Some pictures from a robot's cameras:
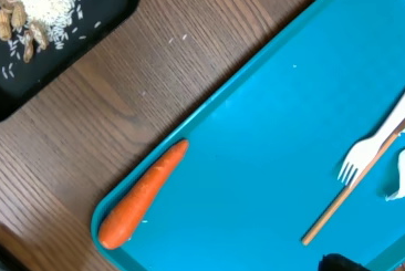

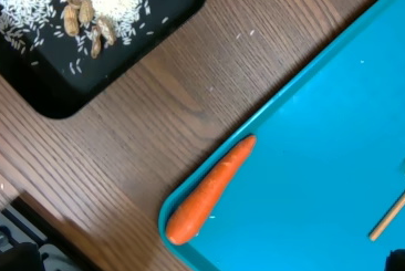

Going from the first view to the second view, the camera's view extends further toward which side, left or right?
Left.
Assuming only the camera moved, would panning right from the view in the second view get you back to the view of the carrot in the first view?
Yes.
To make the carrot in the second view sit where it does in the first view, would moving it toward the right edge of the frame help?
No.
